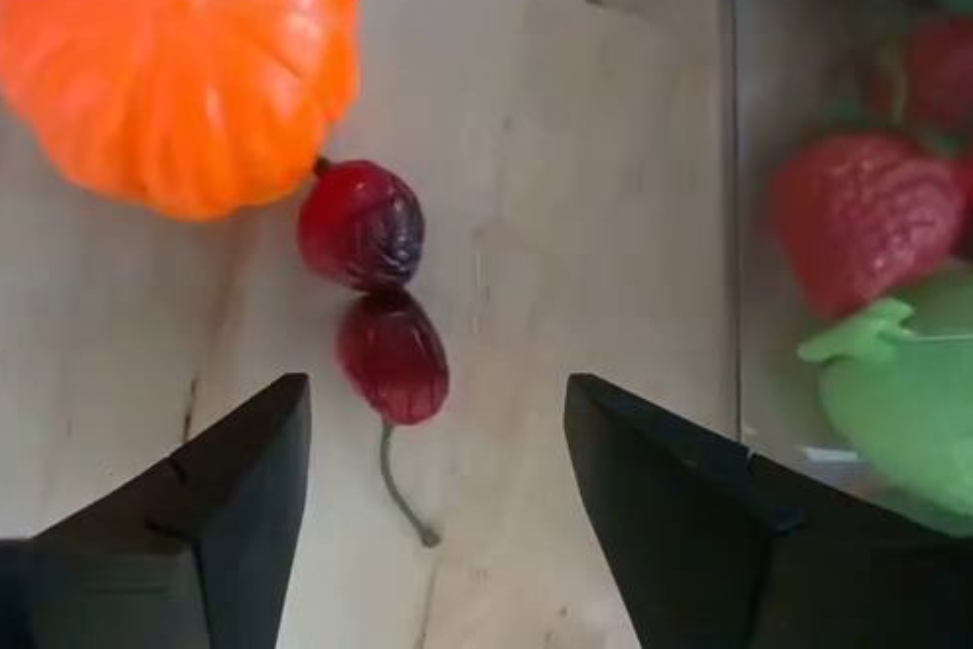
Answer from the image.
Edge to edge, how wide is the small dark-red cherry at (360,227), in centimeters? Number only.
2.1

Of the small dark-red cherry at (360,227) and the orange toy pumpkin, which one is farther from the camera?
small dark-red cherry

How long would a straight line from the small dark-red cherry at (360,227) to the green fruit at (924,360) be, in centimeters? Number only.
10.2

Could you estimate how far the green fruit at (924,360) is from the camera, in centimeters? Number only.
11.3

